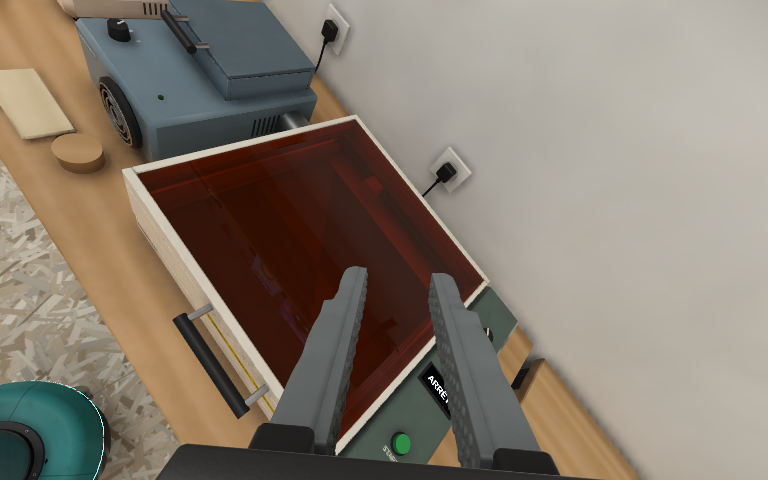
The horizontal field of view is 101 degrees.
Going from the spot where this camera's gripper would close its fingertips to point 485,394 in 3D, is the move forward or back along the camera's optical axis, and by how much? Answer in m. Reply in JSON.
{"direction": "back", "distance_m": 0.082}

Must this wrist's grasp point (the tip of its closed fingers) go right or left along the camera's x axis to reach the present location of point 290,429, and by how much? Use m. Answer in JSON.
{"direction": "left", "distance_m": 0.027}

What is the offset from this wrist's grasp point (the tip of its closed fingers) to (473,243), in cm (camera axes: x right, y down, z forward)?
(22.7, -1.4, 67.1)

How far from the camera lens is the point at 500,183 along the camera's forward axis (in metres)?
0.719

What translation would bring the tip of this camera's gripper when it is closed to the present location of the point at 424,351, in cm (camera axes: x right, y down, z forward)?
(5.7, 15.3, 33.8)

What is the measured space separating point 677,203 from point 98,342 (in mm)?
1649

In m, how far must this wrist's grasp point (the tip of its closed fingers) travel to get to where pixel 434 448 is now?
0.392

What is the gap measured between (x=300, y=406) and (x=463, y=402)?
0.139 feet

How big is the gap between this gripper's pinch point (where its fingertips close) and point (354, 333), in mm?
59

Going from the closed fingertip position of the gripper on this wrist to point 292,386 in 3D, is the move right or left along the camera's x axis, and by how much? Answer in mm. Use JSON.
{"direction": "left", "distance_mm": 31}

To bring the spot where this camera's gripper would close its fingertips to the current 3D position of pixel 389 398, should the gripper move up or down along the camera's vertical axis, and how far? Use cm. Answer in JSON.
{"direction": "down", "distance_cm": 20.2}

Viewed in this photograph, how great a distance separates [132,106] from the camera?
507 mm

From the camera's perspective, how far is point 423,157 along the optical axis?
82.7 centimetres

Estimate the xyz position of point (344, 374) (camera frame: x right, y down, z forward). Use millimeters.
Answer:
(-12, 40, 94)

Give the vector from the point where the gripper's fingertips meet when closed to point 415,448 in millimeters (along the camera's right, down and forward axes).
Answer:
(35, 259, 266)

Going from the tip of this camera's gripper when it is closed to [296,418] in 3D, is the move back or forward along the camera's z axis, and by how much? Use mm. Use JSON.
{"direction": "back", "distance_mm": 93}

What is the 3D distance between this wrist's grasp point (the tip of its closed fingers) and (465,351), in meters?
0.069

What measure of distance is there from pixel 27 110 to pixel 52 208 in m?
0.191

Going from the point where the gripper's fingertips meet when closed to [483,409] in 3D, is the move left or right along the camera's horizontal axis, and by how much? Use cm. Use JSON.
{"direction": "right", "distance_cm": 1.7}

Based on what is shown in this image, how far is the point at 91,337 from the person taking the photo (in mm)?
1111
